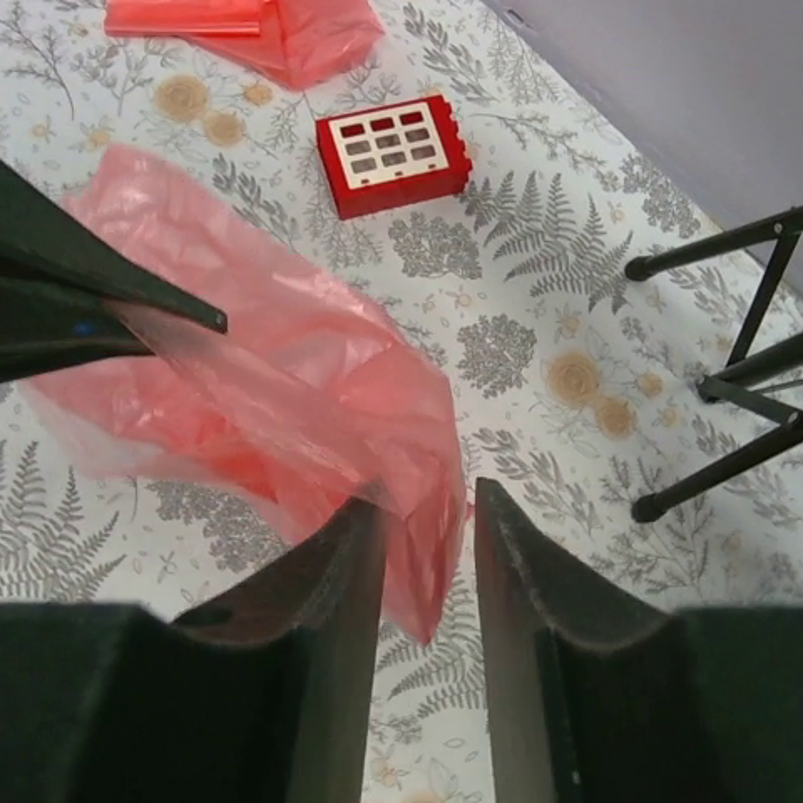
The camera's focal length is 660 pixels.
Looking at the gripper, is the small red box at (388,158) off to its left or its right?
left
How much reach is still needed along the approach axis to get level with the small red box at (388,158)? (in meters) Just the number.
0.351
